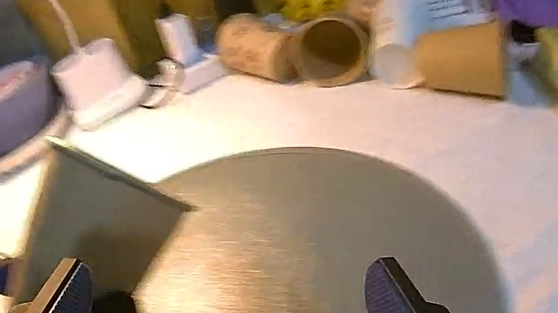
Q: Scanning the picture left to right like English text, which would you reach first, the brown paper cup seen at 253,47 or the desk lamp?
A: The desk lamp
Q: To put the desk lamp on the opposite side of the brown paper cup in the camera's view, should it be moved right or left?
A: Right
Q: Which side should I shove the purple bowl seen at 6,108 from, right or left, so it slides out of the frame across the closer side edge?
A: Right
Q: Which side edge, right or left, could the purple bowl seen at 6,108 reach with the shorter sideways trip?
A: Left
